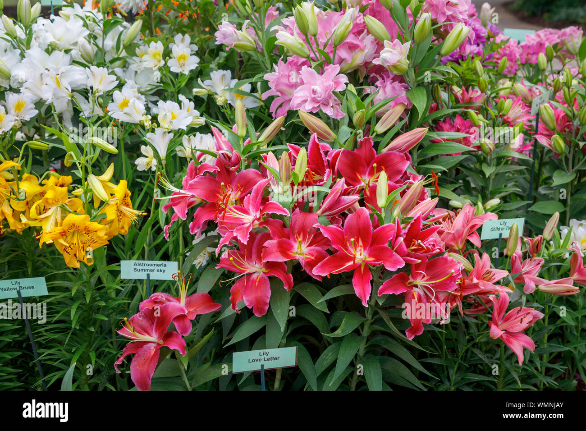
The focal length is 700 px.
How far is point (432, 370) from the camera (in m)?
1.611
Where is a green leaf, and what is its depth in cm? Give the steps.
Location: (347, 352)
Endpoints: (334, 378), (355, 334)
Size in the image = sqrt((355 - 334)^2 + (378 - 334)^2) = 49 px
Physical size: about 9.4 cm
Distance from the camera = focal length * physical size / size in the image = 700 * 9.4 / 49 = 134.3 cm
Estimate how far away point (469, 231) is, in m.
1.475
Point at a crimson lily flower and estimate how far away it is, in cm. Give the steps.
Location: (359, 251)
Endpoints: (361, 208), (363, 304)
Size in the image = sqrt((363 - 361)^2 + (304 - 208)^2) = 96 px
Physical size: about 17.6 cm
Distance from the camera = focal length * physical size / size in the image = 700 * 17.6 / 96 = 128.3 cm
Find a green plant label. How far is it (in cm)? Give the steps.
Location: (263, 359)
Endpoints: (232, 363), (296, 356)
Size in the image = sqrt((296 - 232)^2 + (363 - 356)^2) = 64 px
Physical size: about 12.4 cm
Distance from the camera = focal length * physical size / size in the image = 700 * 12.4 / 64 = 135.6 cm
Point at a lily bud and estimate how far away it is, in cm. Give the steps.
Location: (406, 140)
Endpoints: (381, 152), (427, 130)
Size in the image = sqrt((427 - 381)^2 + (152 - 130)^2) = 51 px
Physical size: about 10.5 cm
Distance from the camera = focal length * physical size / size in the image = 700 * 10.5 / 51 = 144.1 cm
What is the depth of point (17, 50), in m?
1.756
